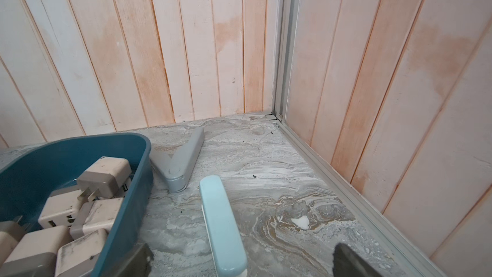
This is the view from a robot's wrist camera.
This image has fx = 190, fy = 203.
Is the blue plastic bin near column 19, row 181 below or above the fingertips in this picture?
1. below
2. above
2.

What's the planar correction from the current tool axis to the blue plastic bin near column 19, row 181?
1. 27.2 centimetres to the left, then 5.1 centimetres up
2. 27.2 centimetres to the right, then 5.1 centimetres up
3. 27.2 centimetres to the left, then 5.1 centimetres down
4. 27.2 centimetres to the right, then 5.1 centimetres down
3.

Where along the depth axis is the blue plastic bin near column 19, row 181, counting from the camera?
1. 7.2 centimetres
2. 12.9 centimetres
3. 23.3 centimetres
3.

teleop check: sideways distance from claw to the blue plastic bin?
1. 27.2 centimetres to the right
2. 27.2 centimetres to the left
2.

